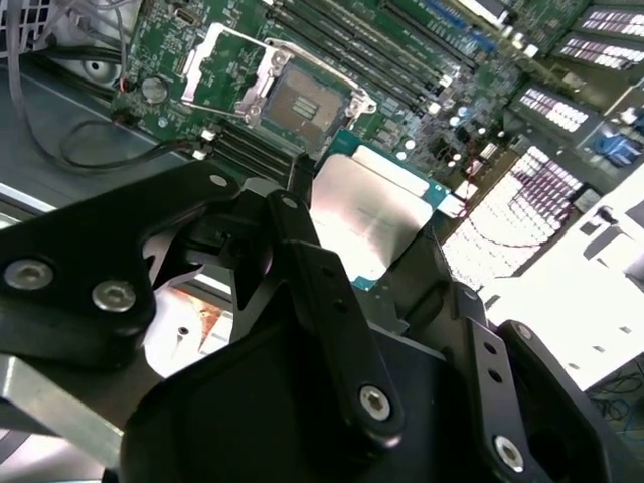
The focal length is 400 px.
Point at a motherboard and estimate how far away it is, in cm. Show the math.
Position in the image: (260, 79)
Opposite edges: (122, 91), (514, 91)
Span in the image = 514 - 122 = 392 px
True span ≈ 31.5 cm
Depth = focal length × true span / span in the image = 400 × 31.5 / 392 = 32.1 cm
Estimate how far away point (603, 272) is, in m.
0.450
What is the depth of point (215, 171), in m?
0.115
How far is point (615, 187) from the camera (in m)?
0.205
